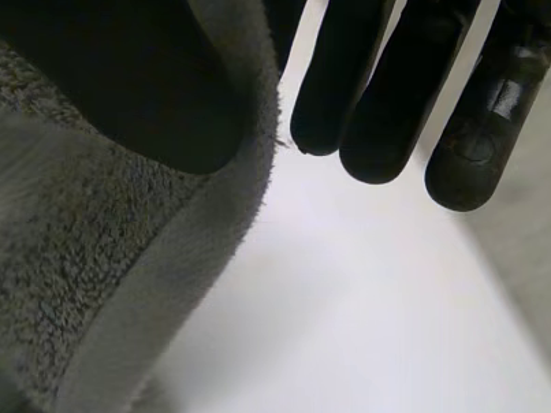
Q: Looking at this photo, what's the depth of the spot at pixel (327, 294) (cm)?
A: Roughly 44.2 cm.
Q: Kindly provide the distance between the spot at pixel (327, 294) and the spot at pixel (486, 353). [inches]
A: Roughly 7.8 in.
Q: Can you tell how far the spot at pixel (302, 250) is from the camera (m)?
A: Roughly 0.449 m.
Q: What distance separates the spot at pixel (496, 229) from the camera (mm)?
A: Roughly 596 mm.
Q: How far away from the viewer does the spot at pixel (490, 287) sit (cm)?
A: Roughly 58.4 cm.
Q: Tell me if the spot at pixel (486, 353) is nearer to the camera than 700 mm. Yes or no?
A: Yes.
